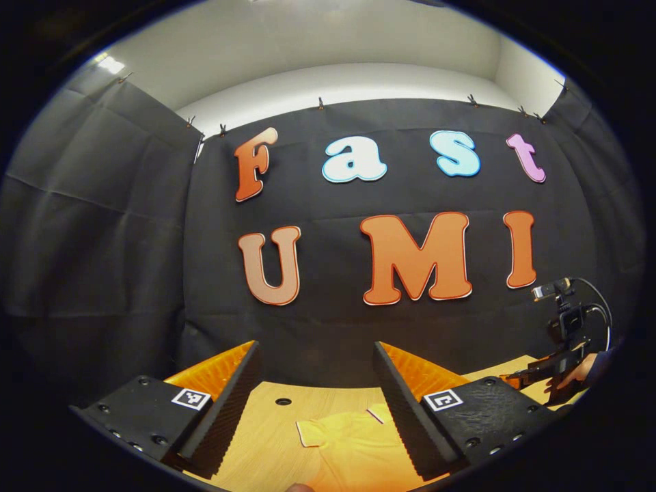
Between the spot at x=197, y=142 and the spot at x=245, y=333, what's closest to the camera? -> spot at x=245, y=333
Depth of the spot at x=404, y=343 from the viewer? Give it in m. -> 0.684
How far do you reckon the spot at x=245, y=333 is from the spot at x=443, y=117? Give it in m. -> 1.429
